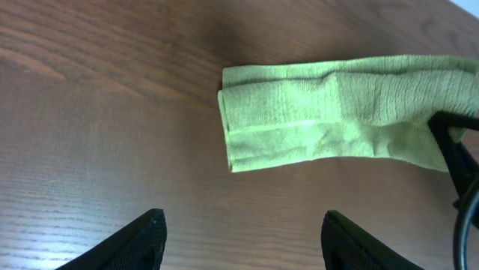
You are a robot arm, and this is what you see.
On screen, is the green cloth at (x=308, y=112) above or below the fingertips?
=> The green cloth at (x=308, y=112) appears above the fingertips in the shot.
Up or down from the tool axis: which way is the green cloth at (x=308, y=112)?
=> Move the gripper down.
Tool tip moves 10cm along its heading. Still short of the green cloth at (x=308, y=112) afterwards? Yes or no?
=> yes
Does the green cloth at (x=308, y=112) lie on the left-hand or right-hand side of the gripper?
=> For the green cloth at (x=308, y=112), it's right.
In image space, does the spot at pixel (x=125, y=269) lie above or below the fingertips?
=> The spot at pixel (x=125, y=269) appears below the fingertips in the camera image.
